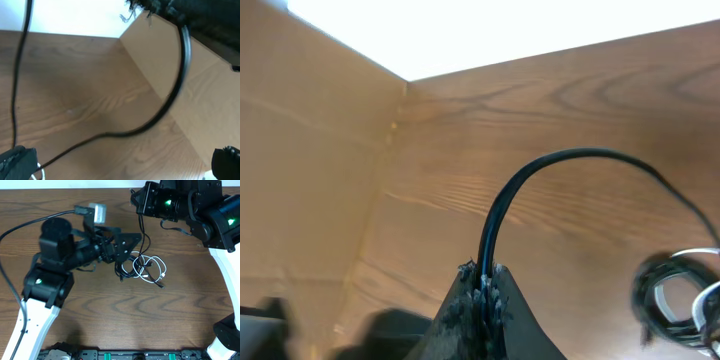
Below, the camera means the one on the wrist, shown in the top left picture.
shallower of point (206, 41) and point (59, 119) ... point (206, 41)
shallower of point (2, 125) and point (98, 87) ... point (2, 125)
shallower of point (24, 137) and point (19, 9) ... point (24, 137)
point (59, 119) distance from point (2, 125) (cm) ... 13.9
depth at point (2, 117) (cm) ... 44.0
